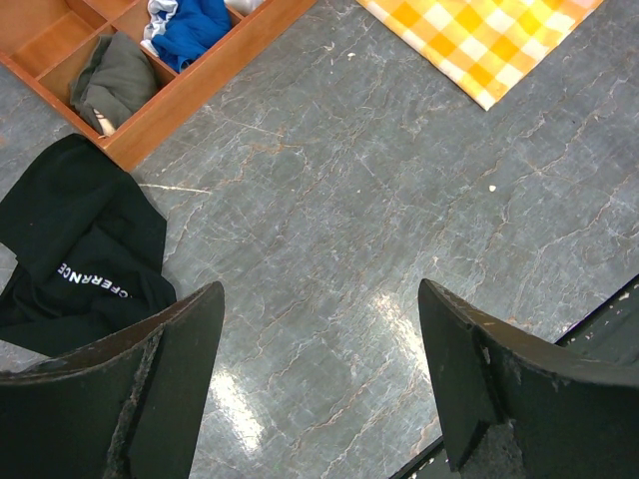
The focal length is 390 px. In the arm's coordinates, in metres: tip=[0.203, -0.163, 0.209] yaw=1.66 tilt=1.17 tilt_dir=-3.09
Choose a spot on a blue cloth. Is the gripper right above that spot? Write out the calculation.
Blue cloth: at (201, 22)
Going straight down, the gripper lands at: (304, 328)
Gap right in the picture ≈ -0.099 m
Gap up in the picture ≈ 0.266 m
Picture right, in the arm's axes = (cos(yaw), sin(yaw)) = (cos(1.66), sin(1.66)) = (-0.089, 0.996)
Picture up, in the arm's axes = (-sin(yaw), cos(yaw)) = (-0.996, -0.089)
Move = gap right · picture right + gap up · picture up = -0.099 · (-0.089, 0.996) + 0.266 · (-0.996, -0.089) = (-0.256, -0.122) m
New position = tip + move = (0.203, -0.163) + (-0.256, -0.122) = (-0.053, -0.285) m
Length of the move = √((-0.256)² + (-0.122)²) = 0.284 m
Lined up (within 0.02 m)? 0.284 ≥ 0.02, so no
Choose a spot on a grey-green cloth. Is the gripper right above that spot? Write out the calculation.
Grey-green cloth: at (116, 82)
Going straight down, the gripper lands at: (304, 328)
Gap right in the picture ≈ -0.167 m
Gap up in the picture ≈ 0.203 m
Picture right, in the arm's axes = (cos(yaw), sin(yaw)) = (cos(1.66), sin(1.66)) = (-0.089, 0.996)
Picture up, in the arm's axes = (-sin(yaw), cos(yaw)) = (-0.996, -0.089)
Move = gap right · picture right + gap up · picture up = -0.167 · (-0.089, 0.996) + 0.203 · (-0.996, -0.089) = (-0.187, -0.184) m
New position = tip + move = (0.203, -0.163) + (-0.187, -0.184) = (0.016, -0.347) m
Length of the move = √((-0.187)² + (-0.184)²) = 0.262 m
Lined up (within 0.02 m)? 0.262 ≥ 0.02, so no
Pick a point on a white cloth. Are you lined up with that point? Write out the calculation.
White cloth: at (156, 27)
Going straight down, the gripper lands at: (304, 328)
Gap right in the picture ≈ -0.143 m
Gap up in the picture ≈ 0.271 m
Picture right, in the arm's axes = (cos(yaw), sin(yaw)) = (cos(1.66), sin(1.66)) = (-0.089, 0.996)
Picture up, in the arm's axes = (-sin(yaw), cos(yaw)) = (-0.996, -0.089)
Move = gap right · picture right + gap up · picture up = -0.143 · (-0.089, 0.996) + 0.271 · (-0.996, -0.089) = (-0.257, -0.167) m
New position = tip + move = (0.203, -0.163) + (-0.257, -0.167) = (-0.054, -0.330) m
Length of the move = √((-0.257)² + (-0.167)²) = 0.306 m
Lined up (within 0.02 m)? 0.306 ≥ 0.02, so no
